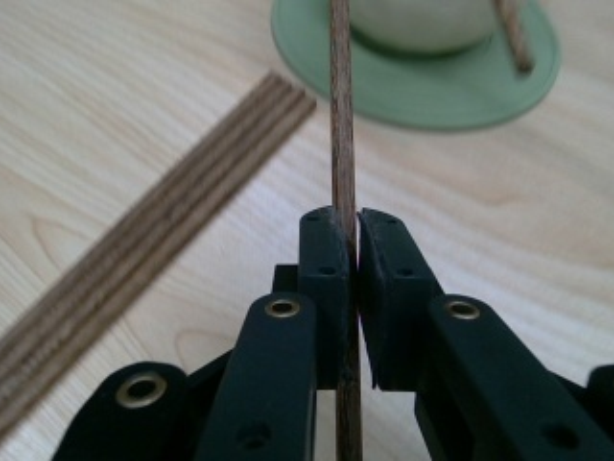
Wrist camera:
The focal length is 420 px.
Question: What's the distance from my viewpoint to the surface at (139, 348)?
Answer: About 6in

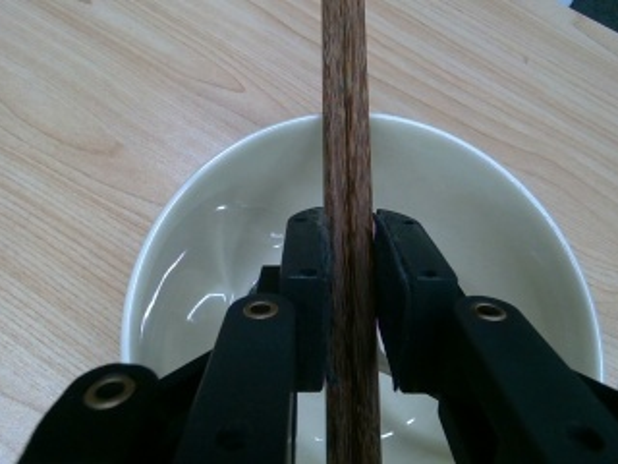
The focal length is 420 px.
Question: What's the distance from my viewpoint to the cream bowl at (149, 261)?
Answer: About 4in

